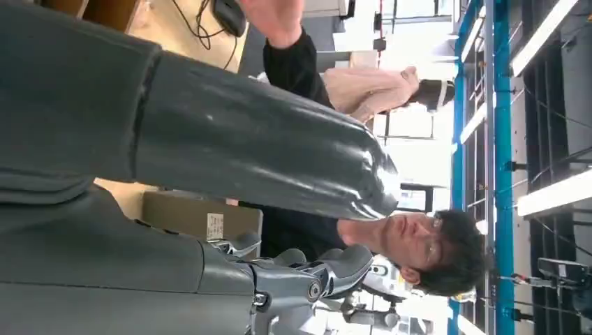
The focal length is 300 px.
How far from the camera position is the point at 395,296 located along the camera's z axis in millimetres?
1748

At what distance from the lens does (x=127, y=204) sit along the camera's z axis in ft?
1.439
